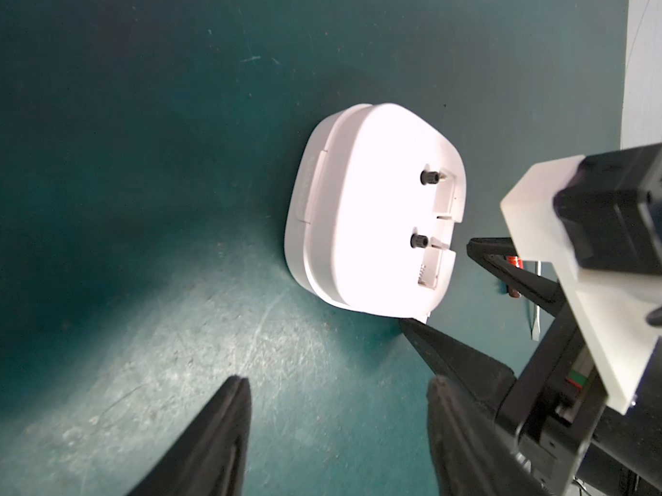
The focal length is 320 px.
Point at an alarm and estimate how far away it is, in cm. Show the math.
Pixel: (362, 214)
Edge pixels: (357, 311), (396, 104)
Span in pixels = √((396 − 357)² + (311 − 104)²) = 211 px
Real span ≈ 8.3 cm
Depth = focal length × real span ÷ span in pixels = 320 × 8.3 ÷ 211 = 12.6 cm
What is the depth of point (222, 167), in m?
0.12
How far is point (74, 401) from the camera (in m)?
0.10
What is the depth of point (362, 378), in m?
0.18
